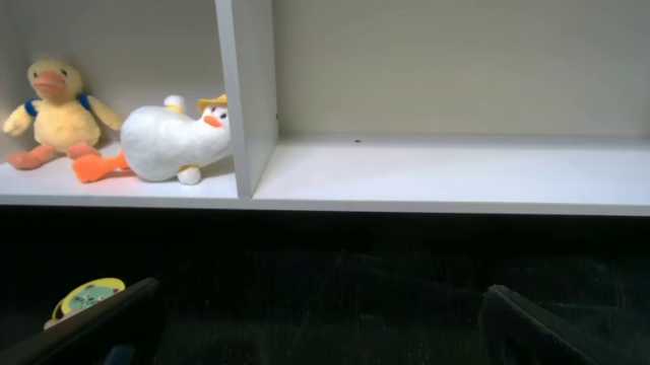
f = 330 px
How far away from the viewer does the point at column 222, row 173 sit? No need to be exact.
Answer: Its depth is about 14 inches.
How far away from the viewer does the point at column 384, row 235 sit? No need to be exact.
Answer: Its depth is about 16 inches.
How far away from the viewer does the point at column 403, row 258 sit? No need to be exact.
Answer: Its depth is about 15 inches.
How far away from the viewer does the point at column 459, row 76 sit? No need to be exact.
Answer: Its depth is about 17 inches.
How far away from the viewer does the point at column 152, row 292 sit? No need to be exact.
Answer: Its depth is about 4 inches.
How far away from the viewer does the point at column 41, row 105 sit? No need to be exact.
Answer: Its depth is about 15 inches.
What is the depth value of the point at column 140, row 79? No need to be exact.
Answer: 16 inches or so.
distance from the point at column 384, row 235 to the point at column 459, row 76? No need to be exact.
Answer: I get 9 inches.
